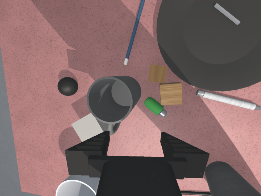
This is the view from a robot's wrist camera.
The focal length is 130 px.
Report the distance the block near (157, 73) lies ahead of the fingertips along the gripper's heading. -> 10.8 centimetres
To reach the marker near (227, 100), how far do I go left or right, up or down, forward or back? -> Right by 17.8 centimetres, up by 1.5 centimetres, forward by 9.2 centimetres
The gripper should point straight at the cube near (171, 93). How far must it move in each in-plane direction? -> Right by 6.9 centimetres, up by 2.8 centimetres
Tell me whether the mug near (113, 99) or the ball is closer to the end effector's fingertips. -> The mug
